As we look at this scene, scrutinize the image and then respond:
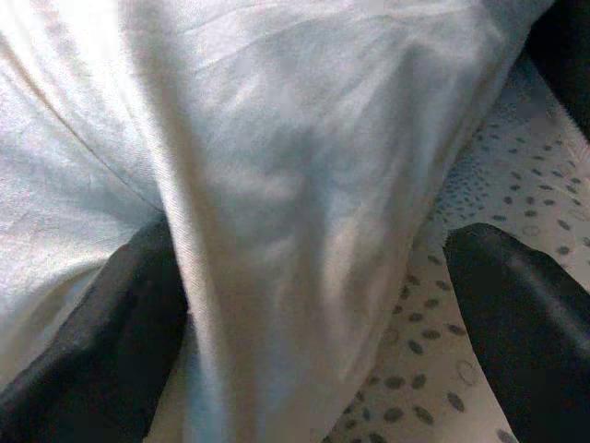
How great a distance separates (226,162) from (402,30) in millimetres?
72

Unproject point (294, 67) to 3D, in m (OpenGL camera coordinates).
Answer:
(0.000, 0.036, -0.090)

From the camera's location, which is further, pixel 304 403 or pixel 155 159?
pixel 304 403

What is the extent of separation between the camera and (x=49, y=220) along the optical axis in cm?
8.4

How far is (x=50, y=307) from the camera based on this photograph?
0.083 meters

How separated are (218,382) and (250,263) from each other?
25 millimetres

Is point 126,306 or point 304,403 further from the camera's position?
point 304,403

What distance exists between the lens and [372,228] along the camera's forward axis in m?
0.114

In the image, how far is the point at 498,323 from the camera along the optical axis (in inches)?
3.11

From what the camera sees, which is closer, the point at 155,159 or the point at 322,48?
the point at 155,159

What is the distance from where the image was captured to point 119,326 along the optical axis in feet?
0.199

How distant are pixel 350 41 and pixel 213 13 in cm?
3.6

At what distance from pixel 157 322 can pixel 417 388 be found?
120 millimetres

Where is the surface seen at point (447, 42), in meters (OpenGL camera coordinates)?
(0.052, 0.060, -0.129)

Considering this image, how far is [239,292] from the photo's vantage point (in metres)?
0.080

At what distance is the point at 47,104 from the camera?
0.264ft

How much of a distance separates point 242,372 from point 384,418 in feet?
0.288

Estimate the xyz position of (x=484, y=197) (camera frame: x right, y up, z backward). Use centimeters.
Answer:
(12.2, 1.3, -24.3)

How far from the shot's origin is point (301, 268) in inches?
3.77

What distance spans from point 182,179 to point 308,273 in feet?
0.138

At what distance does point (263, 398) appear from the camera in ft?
0.272
